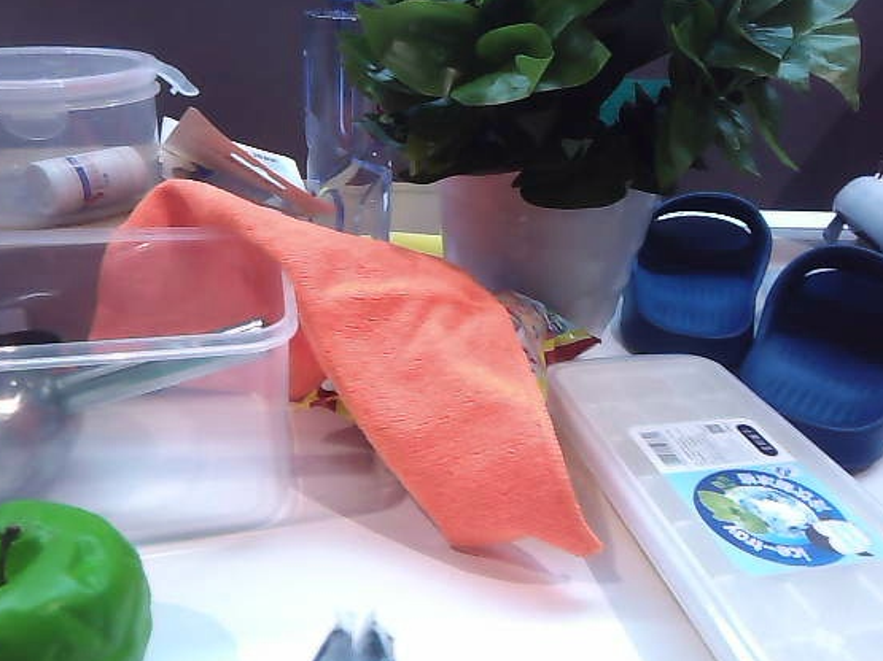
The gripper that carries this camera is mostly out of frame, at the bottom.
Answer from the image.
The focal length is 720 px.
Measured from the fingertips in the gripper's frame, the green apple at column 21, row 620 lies 0.105m to the left, 0.089m down and 0.073m forward.
